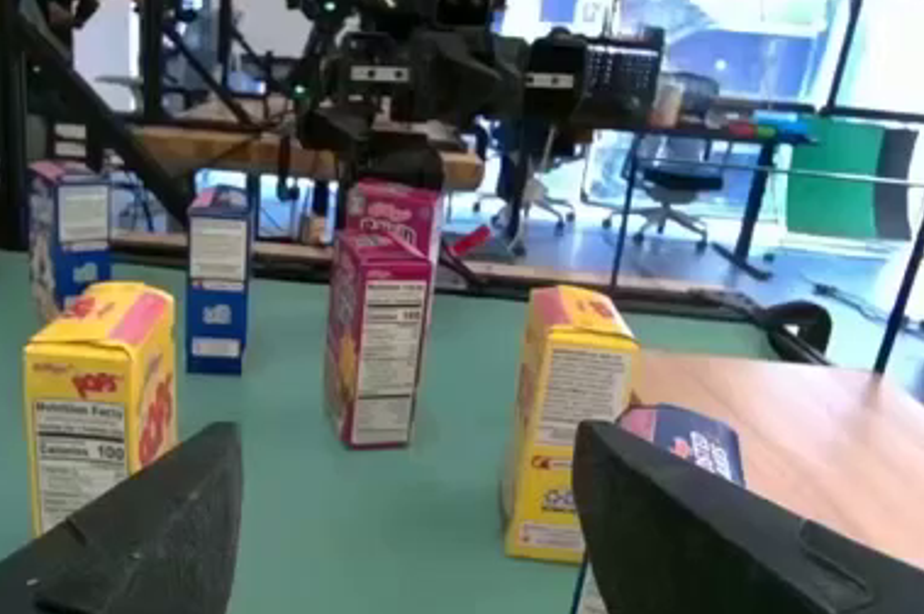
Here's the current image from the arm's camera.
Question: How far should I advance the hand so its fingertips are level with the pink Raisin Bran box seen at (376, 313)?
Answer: Approx. 334 millimeters.

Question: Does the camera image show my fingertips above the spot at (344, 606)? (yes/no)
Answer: Yes.

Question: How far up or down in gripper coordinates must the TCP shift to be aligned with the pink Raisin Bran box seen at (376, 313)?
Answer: Down: 96 millimeters.

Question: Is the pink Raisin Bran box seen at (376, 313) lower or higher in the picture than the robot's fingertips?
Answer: Higher.

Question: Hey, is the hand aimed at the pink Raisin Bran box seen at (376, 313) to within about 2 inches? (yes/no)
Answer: No.

